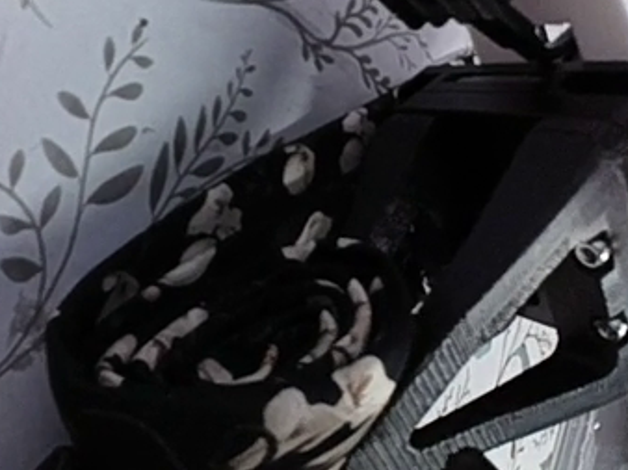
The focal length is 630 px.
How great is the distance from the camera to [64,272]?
0.323 ft

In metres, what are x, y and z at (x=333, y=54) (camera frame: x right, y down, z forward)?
(0.006, -0.048, 0.166)

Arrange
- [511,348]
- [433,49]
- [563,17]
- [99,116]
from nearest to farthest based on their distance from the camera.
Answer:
1. [99,116]
2. [563,17]
3. [433,49]
4. [511,348]

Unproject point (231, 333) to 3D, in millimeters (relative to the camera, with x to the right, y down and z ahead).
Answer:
(-14, 17, 106)

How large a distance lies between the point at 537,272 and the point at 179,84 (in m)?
0.077

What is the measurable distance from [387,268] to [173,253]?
3.8 centimetres

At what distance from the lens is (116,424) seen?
0.080 m

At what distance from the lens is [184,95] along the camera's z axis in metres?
0.121

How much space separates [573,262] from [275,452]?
0.235 feet

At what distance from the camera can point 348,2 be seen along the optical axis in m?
0.174

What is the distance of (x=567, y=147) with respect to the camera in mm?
111

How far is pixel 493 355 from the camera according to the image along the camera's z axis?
10.32 inches

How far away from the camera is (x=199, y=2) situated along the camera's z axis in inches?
4.89

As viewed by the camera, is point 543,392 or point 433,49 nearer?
point 543,392

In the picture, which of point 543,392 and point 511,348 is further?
point 511,348

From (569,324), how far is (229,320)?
7.5cm

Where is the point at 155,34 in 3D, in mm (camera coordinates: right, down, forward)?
(-30, -38, 114)

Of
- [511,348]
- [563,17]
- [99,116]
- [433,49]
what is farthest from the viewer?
[511,348]

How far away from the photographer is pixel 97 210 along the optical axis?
0.104 metres

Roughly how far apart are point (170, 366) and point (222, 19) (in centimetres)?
7.5

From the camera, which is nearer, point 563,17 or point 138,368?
point 138,368

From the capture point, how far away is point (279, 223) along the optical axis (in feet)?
0.419

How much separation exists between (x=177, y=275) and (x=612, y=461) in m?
0.626
